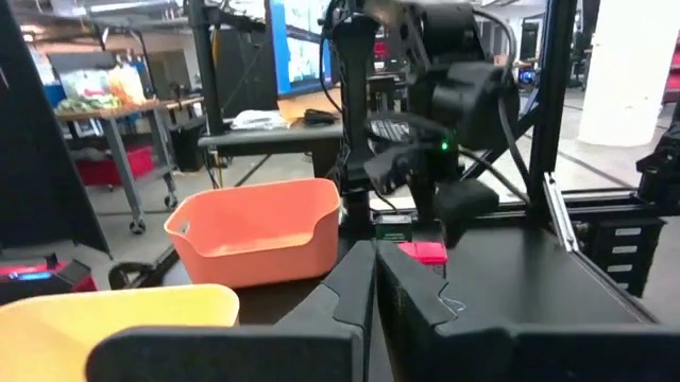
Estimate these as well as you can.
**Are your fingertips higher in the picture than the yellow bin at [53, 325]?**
Yes.

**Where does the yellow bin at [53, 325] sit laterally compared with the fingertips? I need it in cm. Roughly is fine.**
My estimate is 33 cm to the left.

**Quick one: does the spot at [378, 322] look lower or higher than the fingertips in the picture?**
In the picture, the spot at [378, 322] appears lower than the fingertips.

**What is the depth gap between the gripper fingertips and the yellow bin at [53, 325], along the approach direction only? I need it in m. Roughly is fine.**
Still 0.21 m.

